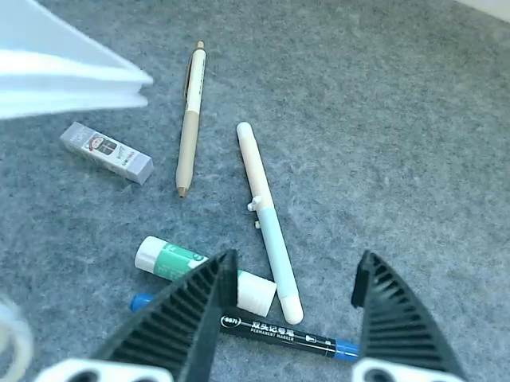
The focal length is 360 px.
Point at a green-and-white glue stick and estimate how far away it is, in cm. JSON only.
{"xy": [160, 258], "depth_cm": 20.1}
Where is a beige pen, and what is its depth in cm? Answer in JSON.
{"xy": [197, 63], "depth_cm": 28.9}
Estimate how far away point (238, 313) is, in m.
0.203
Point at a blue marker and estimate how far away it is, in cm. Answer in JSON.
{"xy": [236, 324], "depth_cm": 19.6}
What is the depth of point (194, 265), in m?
0.200
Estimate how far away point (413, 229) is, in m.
0.245
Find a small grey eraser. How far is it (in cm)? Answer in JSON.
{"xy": [98, 147], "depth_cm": 23.2}
